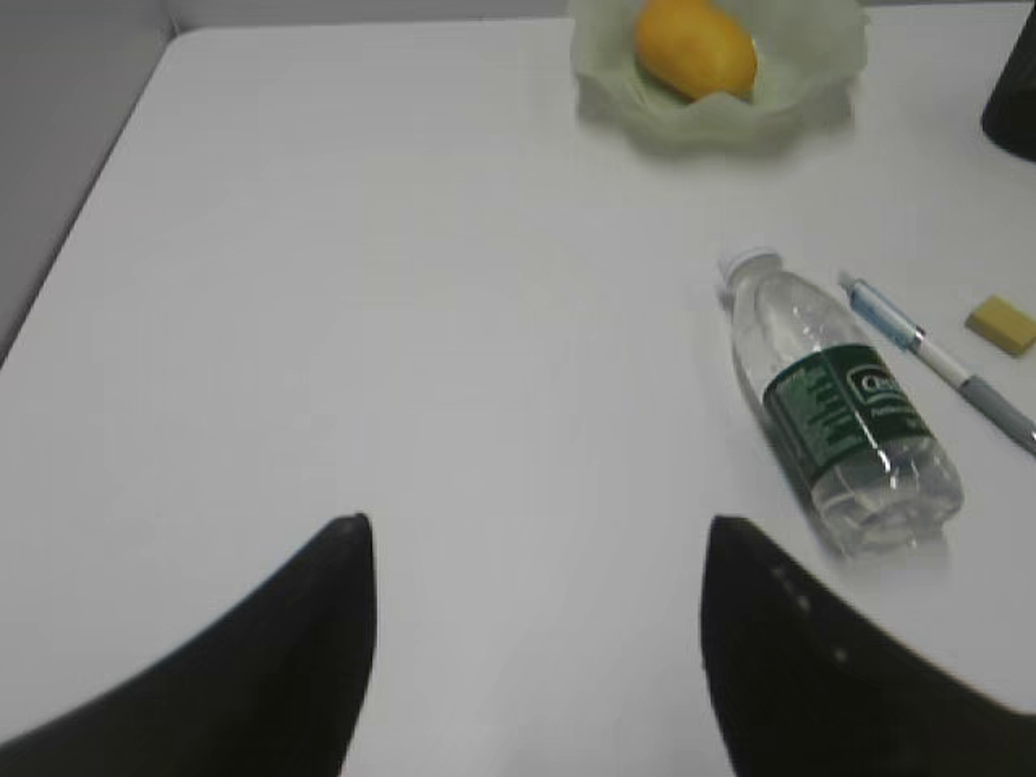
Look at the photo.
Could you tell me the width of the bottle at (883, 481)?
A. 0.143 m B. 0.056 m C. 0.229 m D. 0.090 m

B.

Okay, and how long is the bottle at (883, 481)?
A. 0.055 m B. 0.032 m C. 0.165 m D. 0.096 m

C.

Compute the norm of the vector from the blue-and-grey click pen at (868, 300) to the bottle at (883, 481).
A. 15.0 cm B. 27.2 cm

A.

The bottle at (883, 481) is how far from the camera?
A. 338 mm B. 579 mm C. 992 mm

A.

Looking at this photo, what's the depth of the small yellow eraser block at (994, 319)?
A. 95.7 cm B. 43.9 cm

B.

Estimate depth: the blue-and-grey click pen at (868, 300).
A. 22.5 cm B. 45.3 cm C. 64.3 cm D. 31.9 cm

B.

